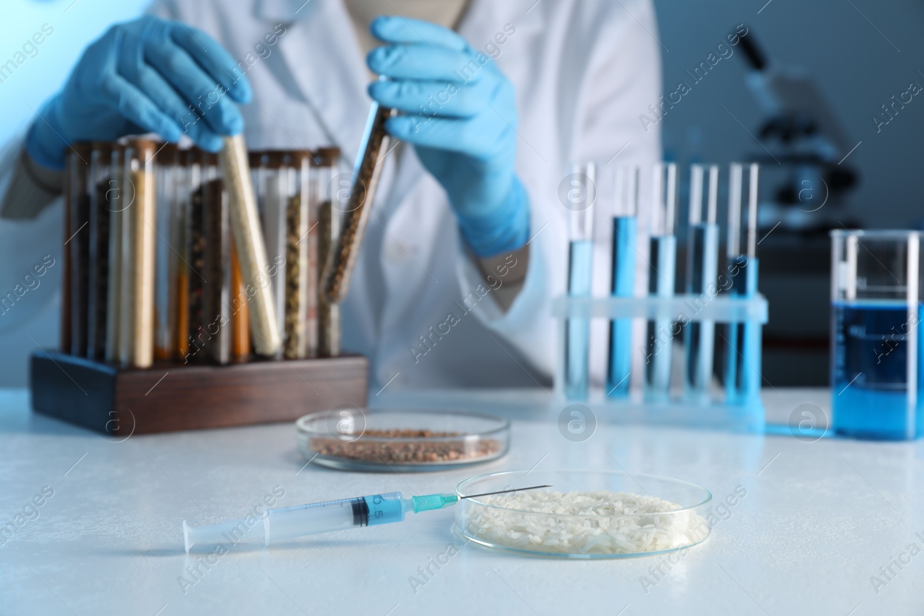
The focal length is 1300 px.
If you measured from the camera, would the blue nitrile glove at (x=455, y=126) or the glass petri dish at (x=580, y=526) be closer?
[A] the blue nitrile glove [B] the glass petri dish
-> B
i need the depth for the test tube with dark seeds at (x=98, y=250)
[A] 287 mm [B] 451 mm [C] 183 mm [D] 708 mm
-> D
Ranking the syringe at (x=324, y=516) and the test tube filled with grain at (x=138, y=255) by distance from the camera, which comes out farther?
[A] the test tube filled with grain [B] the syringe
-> A
